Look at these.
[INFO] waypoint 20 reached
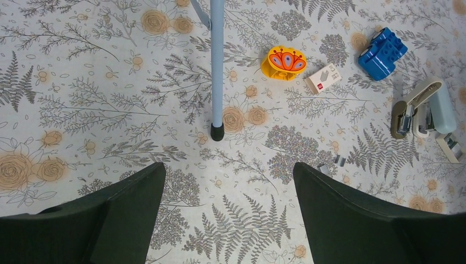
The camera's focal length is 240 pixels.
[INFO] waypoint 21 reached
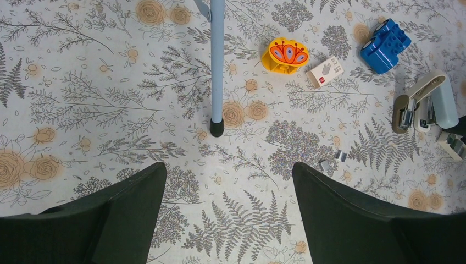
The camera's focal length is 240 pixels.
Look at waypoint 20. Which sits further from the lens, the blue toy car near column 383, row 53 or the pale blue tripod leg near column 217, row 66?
blue toy car

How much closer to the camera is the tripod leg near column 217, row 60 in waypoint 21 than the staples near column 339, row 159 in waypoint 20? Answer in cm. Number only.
14.1

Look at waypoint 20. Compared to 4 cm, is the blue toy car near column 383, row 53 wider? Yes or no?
yes

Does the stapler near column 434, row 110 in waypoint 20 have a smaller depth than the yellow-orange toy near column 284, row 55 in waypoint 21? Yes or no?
no

